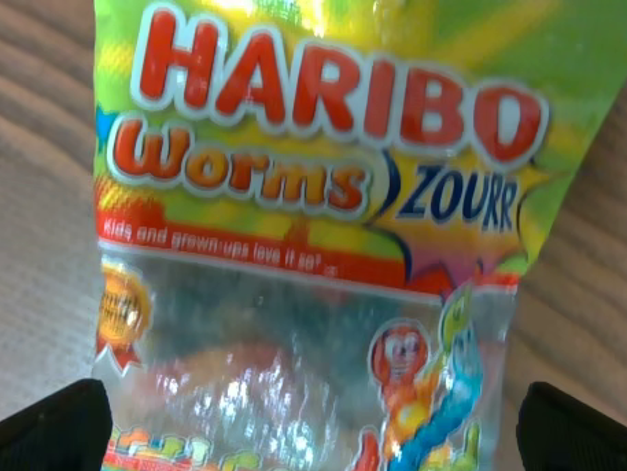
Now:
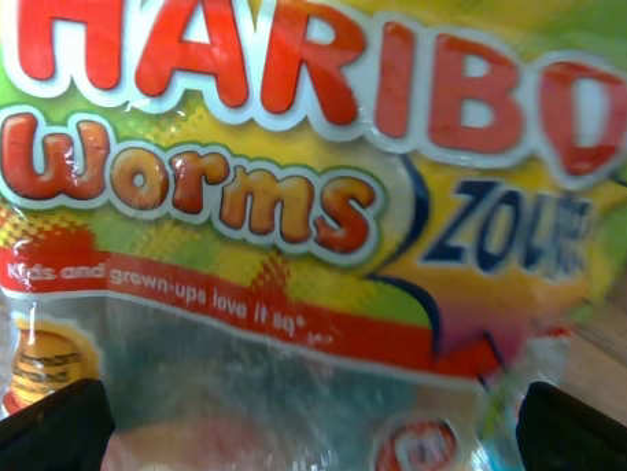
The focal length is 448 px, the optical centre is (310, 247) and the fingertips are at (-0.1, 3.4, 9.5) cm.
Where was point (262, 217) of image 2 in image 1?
[292, 191]
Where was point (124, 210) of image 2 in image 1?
[191, 190]
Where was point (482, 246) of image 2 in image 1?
[435, 206]
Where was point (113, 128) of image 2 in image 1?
[194, 133]
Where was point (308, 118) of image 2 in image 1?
[322, 128]
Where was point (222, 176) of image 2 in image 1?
[265, 167]
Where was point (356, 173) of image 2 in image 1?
[352, 161]
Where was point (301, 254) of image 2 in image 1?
[318, 215]
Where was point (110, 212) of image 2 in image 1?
[180, 191]
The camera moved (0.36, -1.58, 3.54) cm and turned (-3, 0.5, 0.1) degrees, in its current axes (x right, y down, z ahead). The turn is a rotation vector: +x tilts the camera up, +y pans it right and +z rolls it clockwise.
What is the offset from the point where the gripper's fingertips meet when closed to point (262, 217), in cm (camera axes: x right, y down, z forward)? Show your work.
In image 1: (292, 191)
Lens distortion: small
With the camera's turn undone = (292, 191) rotated by (3, -0.5, -0.1) degrees = (288, 167)
Shift in y = 167 - 217 = -50 px
Pixels from centre = 167 - 247 = -80 px
Depth = (focal length * move down - pixels from centre * move ahead) / shift = (448 * (-1.58) - (-80) * 3.54) / (-50) = (-707.84 - (-283.2)) / (-50) = -424.64 / (-50) = 8.5 cm
Right of the camera = (x - centre x) * depth / focal length = (262 - 310) * 8.5 / 448 = -0.9 cm
Down from the camera = (y - centre y) * depth / focal length = (217 - 247) * 8.5 / 448 = -0.6 cm
From the fingertips = (right, down, depth) - fingertips = (-0.9, -0.6, 8.5) - (-0.1, 3.4, 9.5) = (-0.8, -4.0, -1.0) cm
Is that point where the fingertips would close? no
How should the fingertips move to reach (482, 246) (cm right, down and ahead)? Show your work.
In image 1: (435, 206)
Lens distortion: small
With the camera's turn undone = (435, 206) rotated by (3, -0.5, -0.1) degrees = (431, 182)
Shift in y = 182 - 246 = -64 px
Pixels from centre = 182 - 247 = -65 px
Depth = (focal length * move down - pixels from centre * move ahead) / shift = (448 * (-1.58) - (-65) * 3.54) / (-64) = (-707.84 - (-230.1)) / (-64) = -477.74 / (-64) = 7.5 cm
Right of the camera = (x - centre x) * depth / focal length = (482 - 310) * 7.5 / 448 = 2.9 cm
Down from the camera = (y - centre y) * depth / focal length = (246 - 247) * 7.5 / 448 = 0.0 cm
From the fingertips = (right, down, depth) - fingertips = (2.9, 0.0, 7.5) - (-0.1, 3.4, 9.5) = (3.0, -3.4, -2.0) cm
Is that point where the fingertips would close? no
